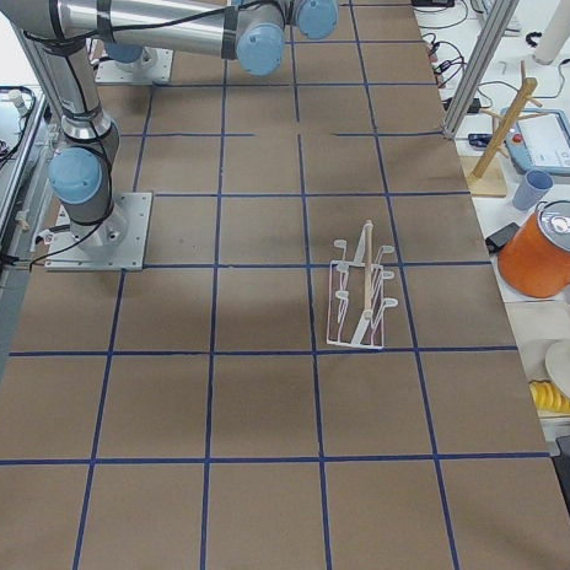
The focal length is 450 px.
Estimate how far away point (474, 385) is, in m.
1.017
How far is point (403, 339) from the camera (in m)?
1.076
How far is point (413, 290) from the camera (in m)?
1.141
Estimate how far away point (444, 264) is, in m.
1.178
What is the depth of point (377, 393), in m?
1.011
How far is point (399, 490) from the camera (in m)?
0.912
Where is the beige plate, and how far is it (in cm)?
(569, 366), 108.6 cm
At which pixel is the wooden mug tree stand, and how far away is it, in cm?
(488, 177), 140.6 cm
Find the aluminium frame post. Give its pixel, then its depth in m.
(494, 30), 1.120 m
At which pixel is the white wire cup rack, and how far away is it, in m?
(356, 304), 1.118 m
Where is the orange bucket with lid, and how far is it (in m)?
(563, 238), 1.058 m
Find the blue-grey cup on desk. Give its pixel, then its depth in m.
(536, 184), 1.301 m
